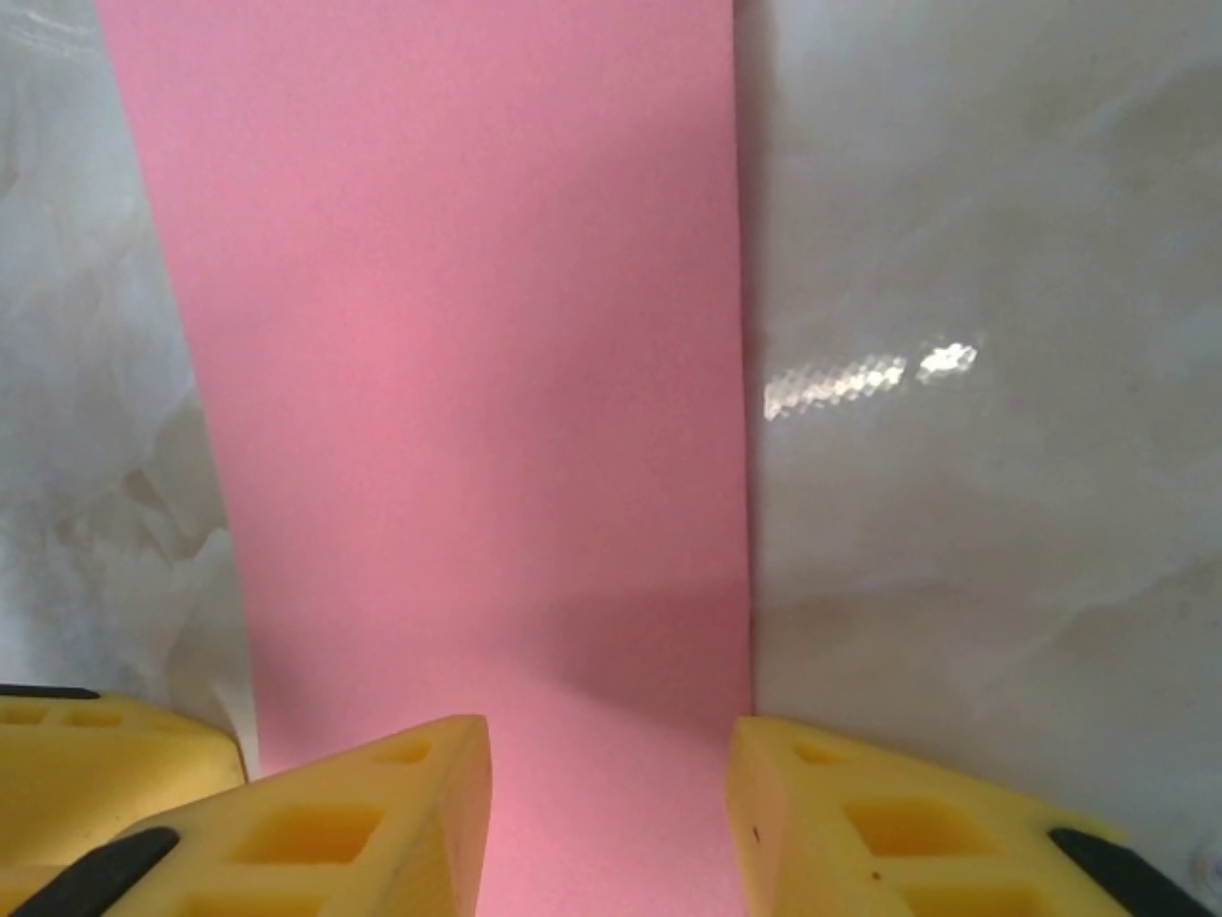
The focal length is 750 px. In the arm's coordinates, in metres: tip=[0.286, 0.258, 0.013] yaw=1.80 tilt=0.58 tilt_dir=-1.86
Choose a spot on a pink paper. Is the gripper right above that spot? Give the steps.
Pink paper: at (447, 218)
Where the gripper would land: (642, 725)
Gap right in the image ≈ -0.029 m
Gap up in the image ≈ 0.066 m
Image right, in the arm's axes = (cos(yaw), sin(yaw)) = (cos(1.80), sin(1.80)) = (-0.227, 0.974)
Image up, in the arm's axes = (-sin(yaw), cos(yaw)) = (-0.974, -0.227)
Move = gap right × image right + gap up × image up = -0.029 × (-0.227, 0.974) + 0.066 × (-0.974, -0.227) = (-0.058, -0.043) m
Goal = tip + move = (0.286, 0.258) + (-0.058, -0.043) = (0.228, 0.215) m
Length of the move = √((-0.058)² + (-0.043)²) = 0.072 m
Lined up (within 0.02 m)? 0.072 ≥ 0.02, so no
